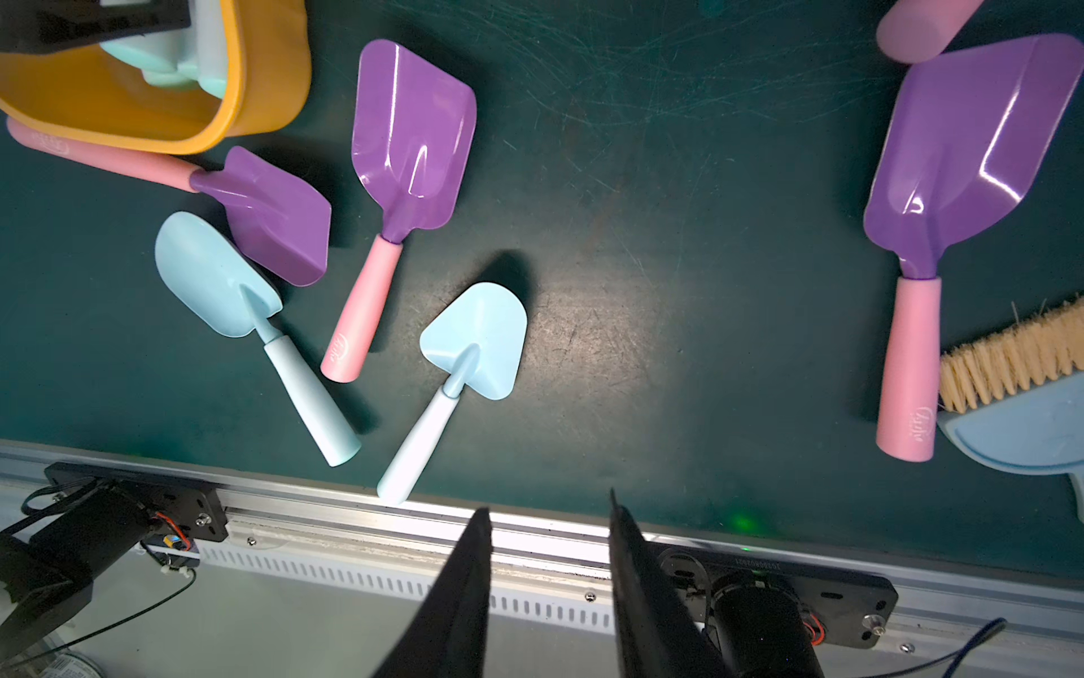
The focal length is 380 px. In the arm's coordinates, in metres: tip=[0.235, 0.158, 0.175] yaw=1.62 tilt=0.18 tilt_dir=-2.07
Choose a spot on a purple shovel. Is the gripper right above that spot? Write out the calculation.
Purple shovel: pixel (980, 104)
Where the gripper would land: (585, 305)
Gap right in the picture ≈ 0.180 m
Gap up in the picture ≈ 0.105 m
Picture right, in the arm's axes = (cos(yaw), sin(yaw)) = (cos(1.62), sin(1.62)) = (-0.049, 0.999)
Picture up, in the arm's axes = (-sin(yaw), cos(yaw)) = (-0.999, -0.049)
Move = gap right * picture right + gap up * picture up = 0.180 * (-0.049, 0.999) + 0.105 * (-0.999, -0.049) = (-0.114, 0.175) m
Goal = tip + move = (0.235, 0.158) + (-0.114, 0.175) = (0.121, 0.333) m
Length of the move = sqrt((-0.114)^2 + 0.175^2) = 0.209 m
Lined up (within 0.02 m)? 0.209 >= 0.02, so no
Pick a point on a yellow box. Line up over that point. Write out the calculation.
Yellow box: pixel (126, 107)
Where the gripper would land: (585, 305)
Gap right in the picture ≈ -0.253 m
Gap up in the picture ≈ 0.108 m
Picture right, in the arm's axes = (cos(yaw), sin(yaw)) = (cos(1.62), sin(1.62)) = (-0.049, 0.999)
Picture up, in the arm's axes = (-sin(yaw), cos(yaw)) = (-0.999, -0.049)
Move = gap right * picture right + gap up * picture up = -0.253 * (-0.049, 0.999) + 0.108 * (-0.999, -0.049) = (-0.095, -0.258) m
Goal = tip + move = (0.235, 0.158) + (-0.095, -0.258) = (0.140, -0.100) m
Length of the move = sqrt((-0.095)^2 + (-0.258)^2) = 0.275 m
Lined up already (within 0.02 m)? 0.275 >= 0.02, so no
